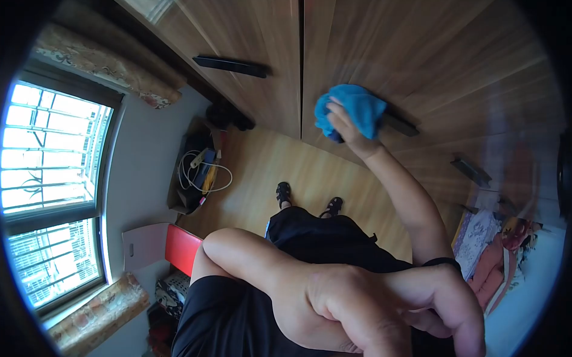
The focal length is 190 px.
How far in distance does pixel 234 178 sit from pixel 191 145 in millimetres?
474

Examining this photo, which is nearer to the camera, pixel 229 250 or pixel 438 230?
pixel 229 250

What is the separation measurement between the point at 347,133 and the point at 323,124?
3.01 inches

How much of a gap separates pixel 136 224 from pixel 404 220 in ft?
4.331

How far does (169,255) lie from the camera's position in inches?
46.02

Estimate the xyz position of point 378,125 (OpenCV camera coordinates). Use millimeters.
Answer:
(191, -111, 344)

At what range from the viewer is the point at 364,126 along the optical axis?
13.35 inches

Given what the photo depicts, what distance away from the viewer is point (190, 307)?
0.606 feet

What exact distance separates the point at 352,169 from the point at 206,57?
4.427 ft

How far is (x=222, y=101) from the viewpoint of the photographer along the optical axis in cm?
137.8

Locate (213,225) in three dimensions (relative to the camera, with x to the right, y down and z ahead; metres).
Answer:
(-0.652, 0.428, 1.567)

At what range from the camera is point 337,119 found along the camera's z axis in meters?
0.363

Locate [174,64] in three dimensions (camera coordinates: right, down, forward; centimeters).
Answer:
(-69.8, -70.9, 84.4)

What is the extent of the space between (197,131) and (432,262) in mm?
1437

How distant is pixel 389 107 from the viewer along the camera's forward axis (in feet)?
1.118

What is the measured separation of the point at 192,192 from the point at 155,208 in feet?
1.037

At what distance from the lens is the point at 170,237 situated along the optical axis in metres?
1.168

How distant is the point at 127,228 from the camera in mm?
784

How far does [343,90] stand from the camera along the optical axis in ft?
1.103
